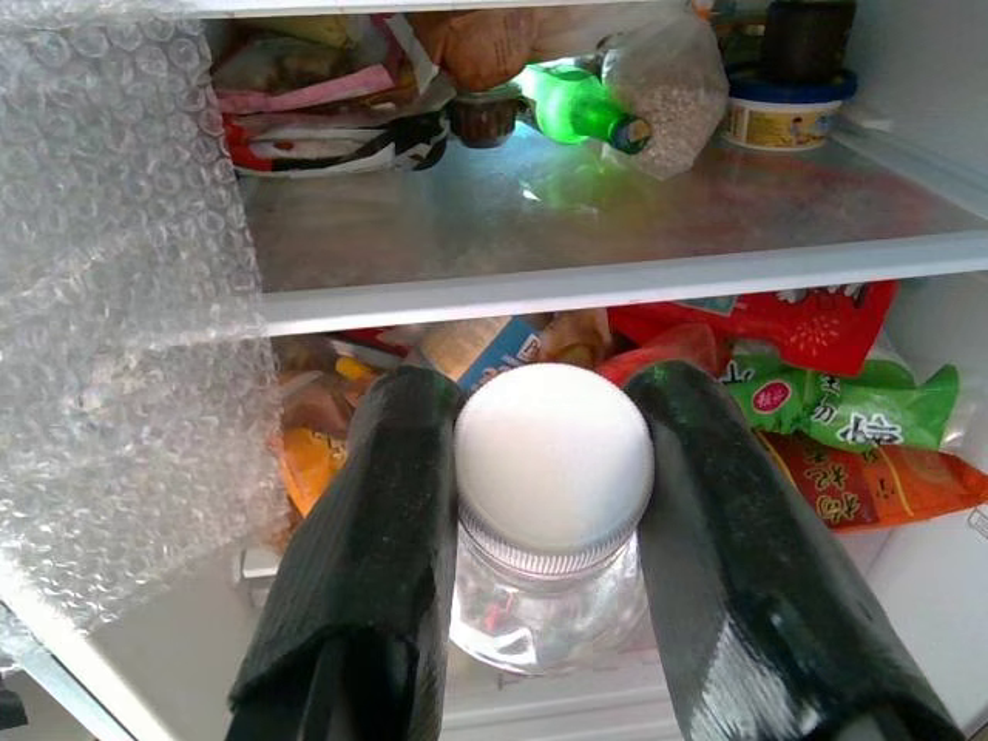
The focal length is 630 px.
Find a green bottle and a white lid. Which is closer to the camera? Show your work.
Green bottle: pixel (571, 107), depth ≈ 54.3 cm
White lid: pixel (553, 446), depth ≈ 8.4 cm
Depths: 8.4 < 54.3
Closer: white lid
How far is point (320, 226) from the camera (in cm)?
44.3
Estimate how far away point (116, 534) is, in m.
0.26
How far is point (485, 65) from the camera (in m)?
0.49
